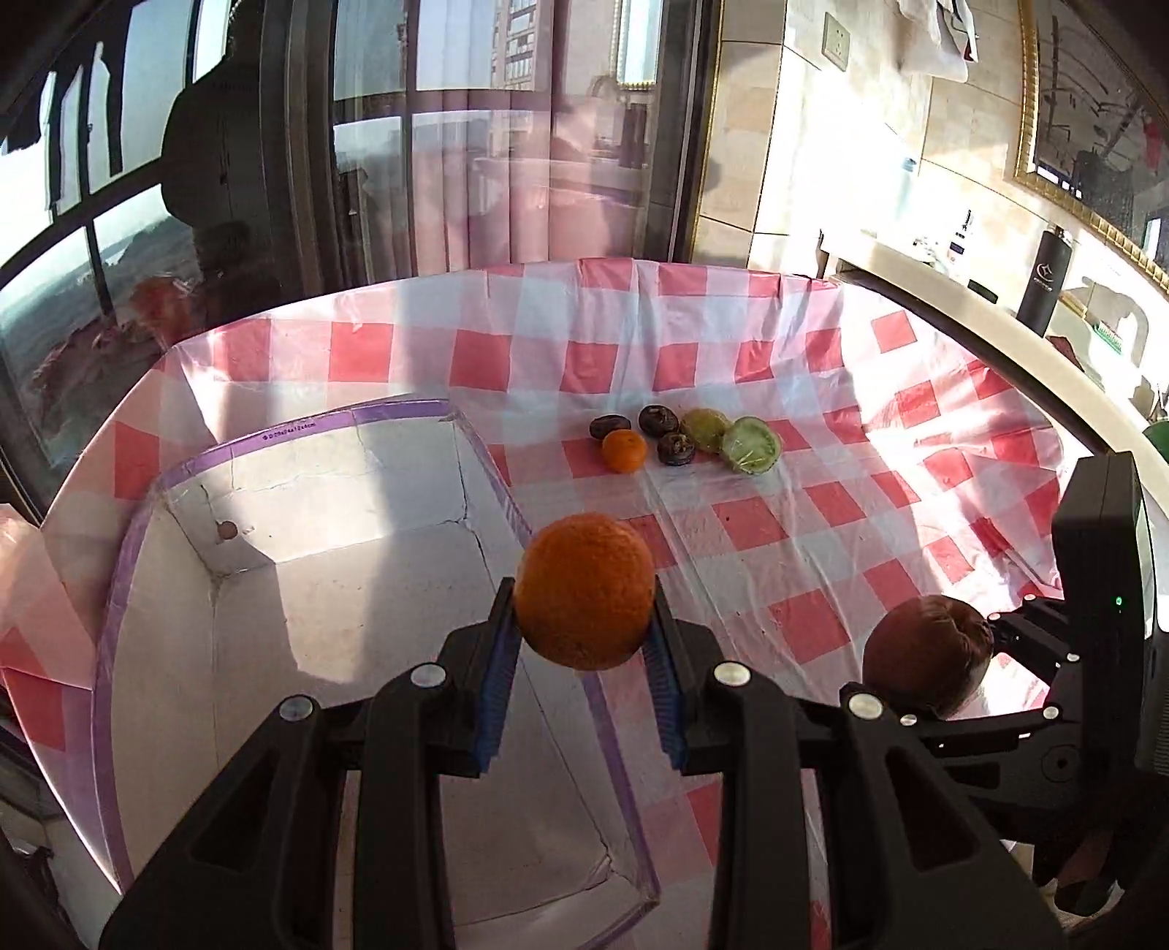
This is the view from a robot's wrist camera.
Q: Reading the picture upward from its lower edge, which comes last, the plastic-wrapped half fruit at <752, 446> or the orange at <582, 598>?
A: the plastic-wrapped half fruit
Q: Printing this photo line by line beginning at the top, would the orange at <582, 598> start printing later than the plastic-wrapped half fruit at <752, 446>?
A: yes
